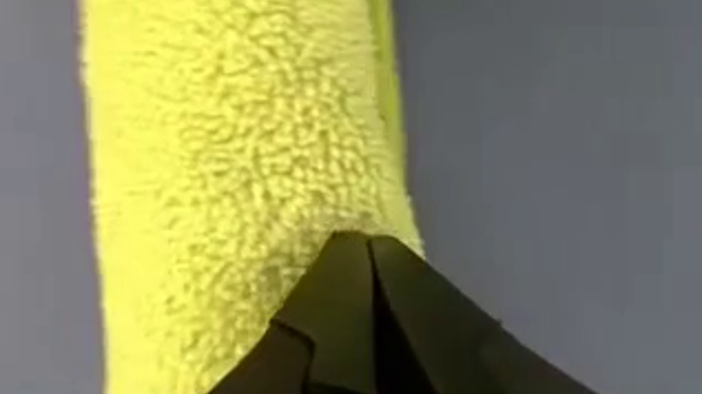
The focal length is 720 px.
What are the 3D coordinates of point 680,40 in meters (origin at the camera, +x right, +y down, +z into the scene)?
(0.051, -0.024, 0.114)

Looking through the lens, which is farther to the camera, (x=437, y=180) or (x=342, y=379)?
(x=437, y=180)

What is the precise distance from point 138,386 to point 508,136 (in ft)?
0.239

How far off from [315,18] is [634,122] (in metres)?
0.053

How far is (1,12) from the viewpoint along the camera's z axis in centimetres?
15.9

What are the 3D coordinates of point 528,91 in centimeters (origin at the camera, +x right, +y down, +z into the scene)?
(2.9, -1.8, 12.0)

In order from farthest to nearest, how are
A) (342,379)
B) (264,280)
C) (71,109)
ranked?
(71,109)
(264,280)
(342,379)

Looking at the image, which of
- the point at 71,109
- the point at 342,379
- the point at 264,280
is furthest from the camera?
the point at 71,109

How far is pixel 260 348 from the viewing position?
69 millimetres

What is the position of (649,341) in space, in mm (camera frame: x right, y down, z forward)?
(44, 21, 112)

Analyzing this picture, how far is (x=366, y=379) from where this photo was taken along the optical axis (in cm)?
6.6

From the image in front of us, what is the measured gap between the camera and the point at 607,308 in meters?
0.114

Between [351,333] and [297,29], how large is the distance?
61mm

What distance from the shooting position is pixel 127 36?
120 mm

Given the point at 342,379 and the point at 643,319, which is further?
the point at 643,319

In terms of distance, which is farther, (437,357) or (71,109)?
(71,109)

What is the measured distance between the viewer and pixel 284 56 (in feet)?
0.381

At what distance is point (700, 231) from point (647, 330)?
0.055 feet

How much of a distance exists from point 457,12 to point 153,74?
0.054 m

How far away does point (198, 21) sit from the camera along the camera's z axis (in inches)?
4.57

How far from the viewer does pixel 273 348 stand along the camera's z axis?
69 millimetres

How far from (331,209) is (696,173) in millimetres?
55

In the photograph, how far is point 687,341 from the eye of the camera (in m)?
0.111
